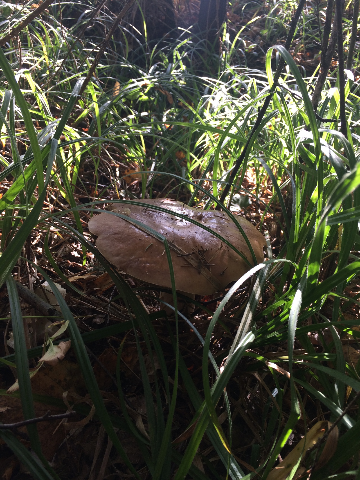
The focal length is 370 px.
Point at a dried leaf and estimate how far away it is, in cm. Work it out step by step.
Position in the image: (56, 352)
Edge pixels: (39, 361), (70, 341)
Span in pixels = √((70 - 39)² + (361 - 341)²) = 37 px
Actual span ≈ 3.1 cm
Depth = focal length × actual span / span in pixels = 370 × 3.1 / 37 = 31.0 cm
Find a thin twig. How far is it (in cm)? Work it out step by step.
Position in the image: (37, 301)
Edge pixels: (15, 282), (60, 316)
Span in pixels = √((60 - 15)² + (316 - 282)²) = 56 px
Actual span ≈ 6.2 cm
Depth = focal length × actual span / span in pixels = 370 × 6.2 / 56 = 41.0 cm
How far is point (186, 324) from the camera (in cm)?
46.4
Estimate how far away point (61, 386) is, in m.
0.376
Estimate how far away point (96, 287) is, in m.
0.506
